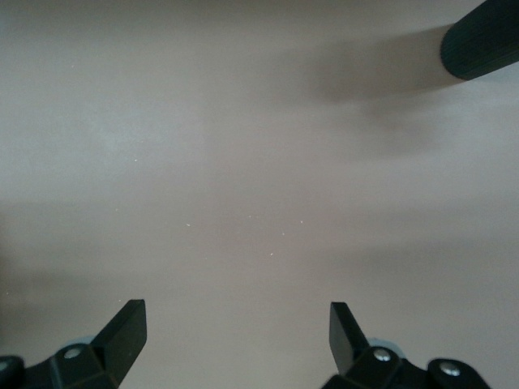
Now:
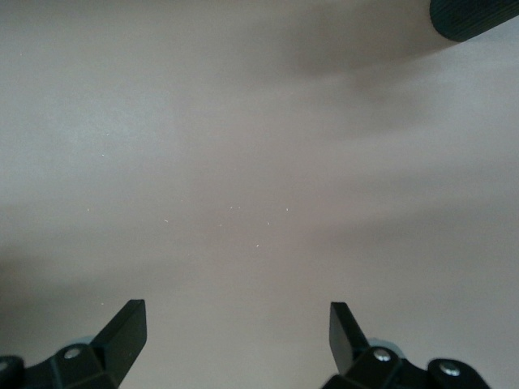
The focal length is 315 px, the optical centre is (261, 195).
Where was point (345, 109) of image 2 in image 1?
[360, 133]
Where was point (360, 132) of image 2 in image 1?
[373, 155]
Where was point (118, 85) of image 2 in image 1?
[156, 98]
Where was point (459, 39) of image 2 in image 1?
[466, 78]
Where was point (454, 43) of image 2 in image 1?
[461, 81]
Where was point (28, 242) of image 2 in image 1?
[56, 237]
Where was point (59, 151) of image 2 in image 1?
[96, 153]
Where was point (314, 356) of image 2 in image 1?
[318, 367]
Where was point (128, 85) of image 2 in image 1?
[165, 99]
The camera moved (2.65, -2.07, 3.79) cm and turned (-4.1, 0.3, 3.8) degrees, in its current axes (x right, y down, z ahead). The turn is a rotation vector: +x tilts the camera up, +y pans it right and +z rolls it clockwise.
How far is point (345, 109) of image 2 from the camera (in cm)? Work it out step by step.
Same point in image 1: (360, 133)
Lens distortion: small
Without the rotation = (360, 133) rotated by (4.1, -0.3, -3.8) degrees = (355, 103)
Parallax in x = 355 - 345 = 10 px
Pixels from centre = 355 - 261 = 94 px
Depth = (focal length × move right - pixels from centre × move ahead) / parallax = (315 × 2.65 - 94 × 3.79) / 10 = (834.75 - 356.26) / 10 = 478.49 / 10 = 47.8 cm
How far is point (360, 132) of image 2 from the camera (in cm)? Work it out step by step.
Same point in image 1: (373, 155)
Lens distortion: small
Without the rotation = (373, 155) rotated by (4.1, -0.3, -3.8) degrees = (369, 125)
Parallax in x = 369 - 360 = 9 px, too small to triangulate
Depth by eye ≈ 48.2 cm
